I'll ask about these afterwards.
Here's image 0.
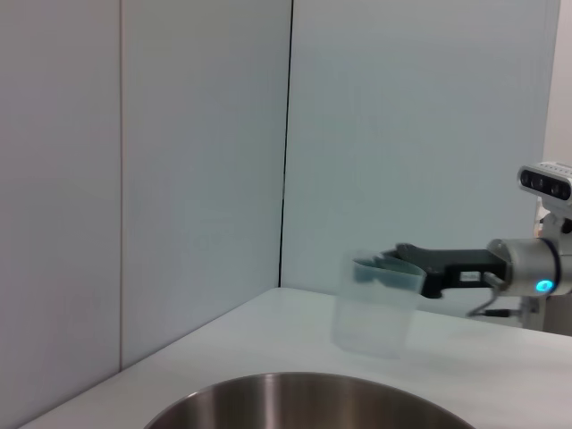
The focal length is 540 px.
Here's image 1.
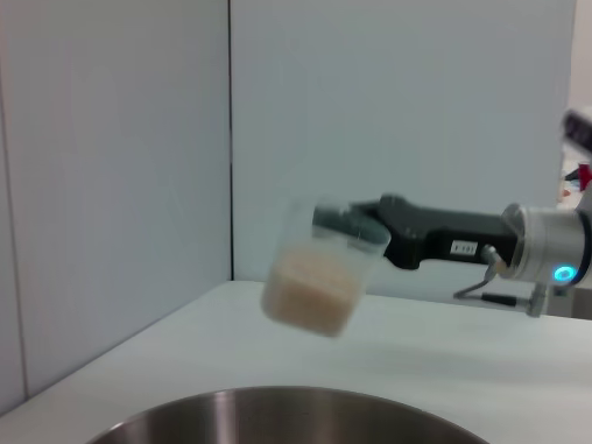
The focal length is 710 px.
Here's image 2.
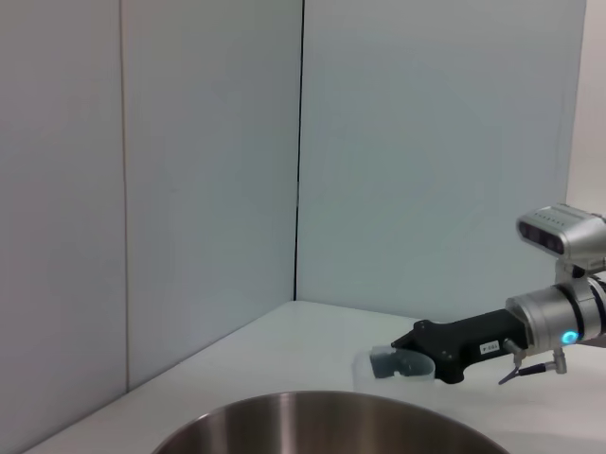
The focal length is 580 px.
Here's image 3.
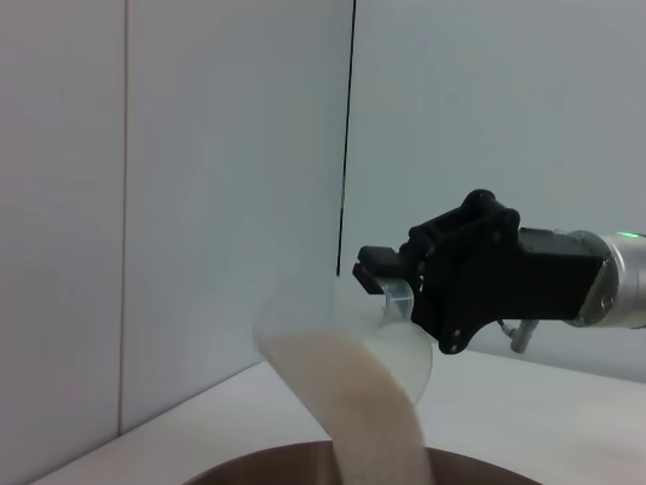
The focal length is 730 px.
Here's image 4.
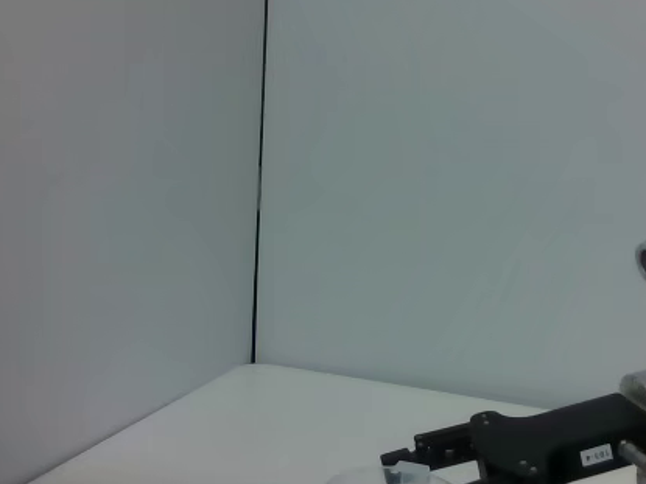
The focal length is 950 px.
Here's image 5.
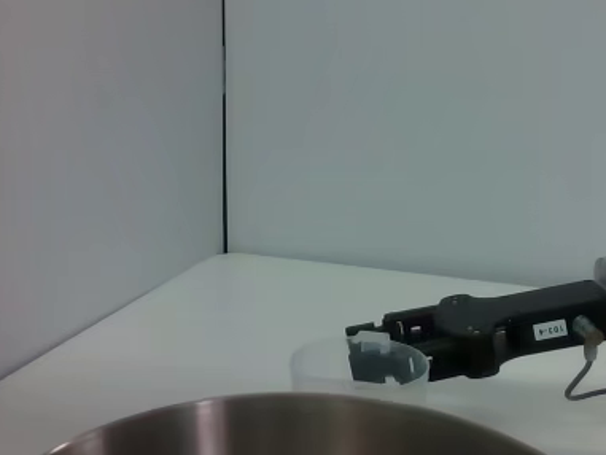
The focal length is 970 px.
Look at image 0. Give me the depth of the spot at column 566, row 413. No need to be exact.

0.56 m, roughly.

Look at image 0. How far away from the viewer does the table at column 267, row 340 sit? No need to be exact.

Looks like 0.73 m.

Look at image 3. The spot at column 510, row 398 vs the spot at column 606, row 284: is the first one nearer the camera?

no

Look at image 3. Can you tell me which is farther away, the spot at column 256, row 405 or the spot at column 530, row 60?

It's the spot at column 530, row 60.

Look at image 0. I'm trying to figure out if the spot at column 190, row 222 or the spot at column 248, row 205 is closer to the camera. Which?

The spot at column 190, row 222, by the look of it.

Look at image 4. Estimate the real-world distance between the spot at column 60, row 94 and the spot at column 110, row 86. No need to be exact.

0.06 m

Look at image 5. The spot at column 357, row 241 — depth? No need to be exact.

The spot at column 357, row 241 sits about 0.93 m away.

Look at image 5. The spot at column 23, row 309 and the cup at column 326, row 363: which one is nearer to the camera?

The cup at column 326, row 363, I think.

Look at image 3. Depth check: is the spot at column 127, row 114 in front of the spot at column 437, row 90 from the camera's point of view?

yes

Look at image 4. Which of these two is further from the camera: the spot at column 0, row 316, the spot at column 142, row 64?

The spot at column 142, row 64 is more distant.

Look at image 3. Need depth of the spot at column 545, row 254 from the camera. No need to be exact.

Approximately 0.42 m.

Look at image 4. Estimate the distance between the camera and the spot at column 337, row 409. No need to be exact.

0.85 m from the camera.

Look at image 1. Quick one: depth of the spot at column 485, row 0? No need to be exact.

The camera is 0.81 m from the spot at column 485, row 0.

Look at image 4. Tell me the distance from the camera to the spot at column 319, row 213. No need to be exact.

0.94 m.

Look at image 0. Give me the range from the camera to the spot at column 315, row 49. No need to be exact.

Somewhere near 0.90 m.

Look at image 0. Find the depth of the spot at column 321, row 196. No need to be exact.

Its depth is about 0.93 m.

